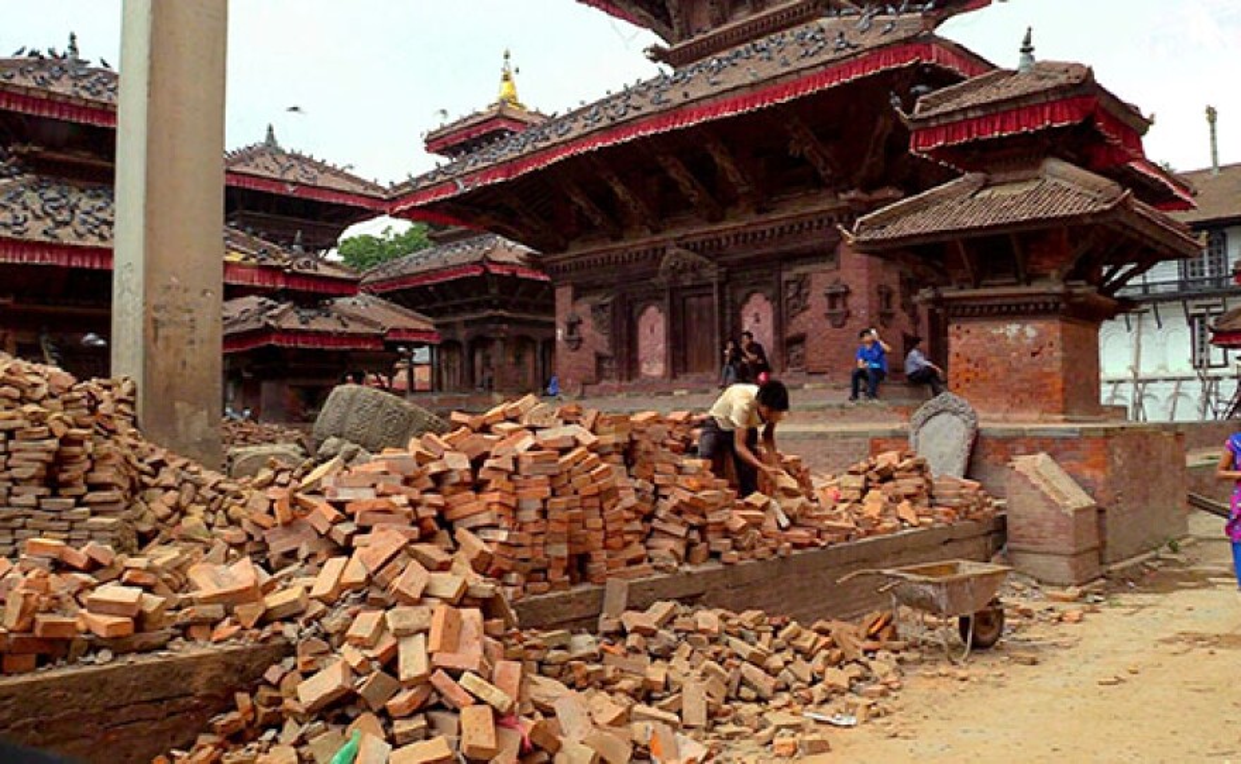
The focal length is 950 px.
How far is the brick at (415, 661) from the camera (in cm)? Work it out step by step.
Endpoints: (414, 634), (414, 683)
Real span ≈ 21.0 cm
Span in pixels = 683 − 634 = 49 px
Distance from the camera = focal length × real span ÷ span in pixels = 950 × 21.0 ÷ 49 = 407.1 cm
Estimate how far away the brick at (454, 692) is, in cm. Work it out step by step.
Endpoints: (433, 671), (469, 706)
Real span ≈ 21.1 cm
Span in pixels = √((469 − 433)² + (706 − 671)²) = 50 px
Distance from the camera = focal length × real span ÷ span in pixels = 950 × 21.1 ÷ 50 = 400.9 cm
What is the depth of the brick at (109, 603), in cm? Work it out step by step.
Endpoints: (83, 598), (141, 604)
Real span ≈ 25.1 cm
Span in pixels = √((141 − 83)² + (604 − 598)²) = 58 px
Distance from the camera = focal length × real span ÷ span in pixels = 950 × 25.1 ÷ 58 = 411.1 cm
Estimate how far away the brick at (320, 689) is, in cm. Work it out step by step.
Endpoints: (299, 705), (351, 671)
Real span ≈ 26.5 cm
Span in pixels = √((351 − 299)² + (705 − 671)²) = 62 px
Distance from the camera = focal length × real span ÷ span in pixels = 950 × 26.5 ÷ 62 = 406.0 cm
